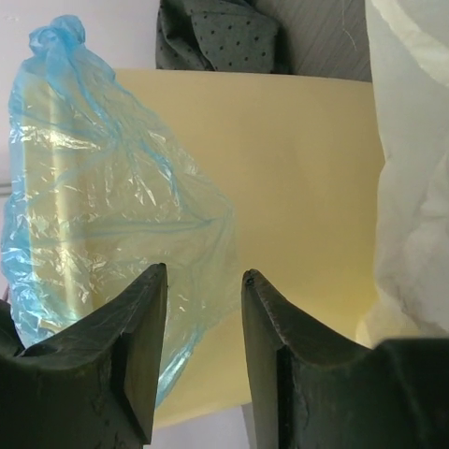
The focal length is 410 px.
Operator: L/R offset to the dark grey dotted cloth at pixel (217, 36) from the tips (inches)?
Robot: right: 0.5 inches
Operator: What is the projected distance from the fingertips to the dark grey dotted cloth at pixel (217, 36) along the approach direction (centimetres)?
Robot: around 37.7 centimetres
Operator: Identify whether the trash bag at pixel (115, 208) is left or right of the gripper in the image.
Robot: left
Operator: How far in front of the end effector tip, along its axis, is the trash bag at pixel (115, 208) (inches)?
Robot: around 1.0 inches
